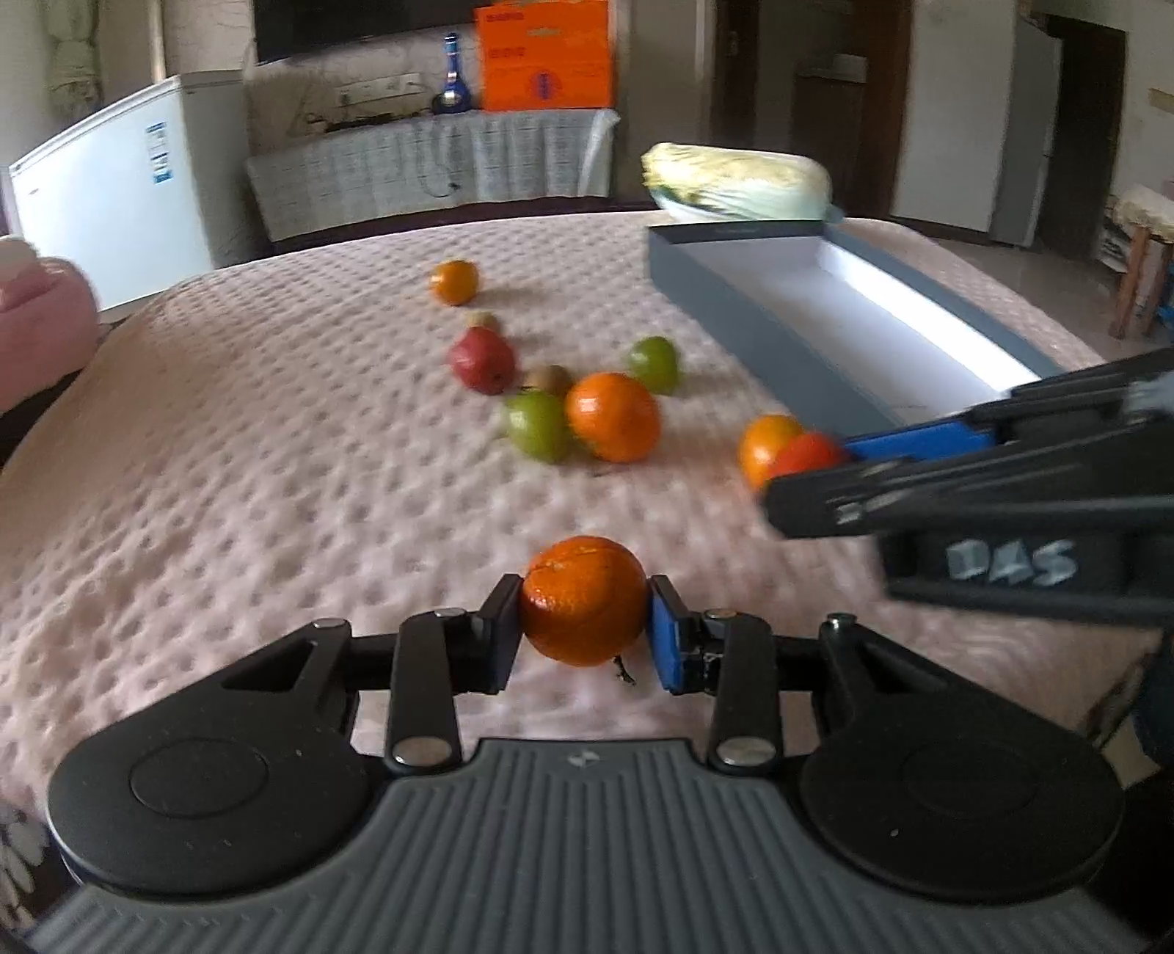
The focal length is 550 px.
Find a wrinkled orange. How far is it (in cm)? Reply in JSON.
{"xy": [585, 591], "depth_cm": 13.7}
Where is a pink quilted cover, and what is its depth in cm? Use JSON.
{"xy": [266, 455], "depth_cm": 24.5}
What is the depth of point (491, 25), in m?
1.249
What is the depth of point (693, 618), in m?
0.111
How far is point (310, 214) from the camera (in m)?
1.548
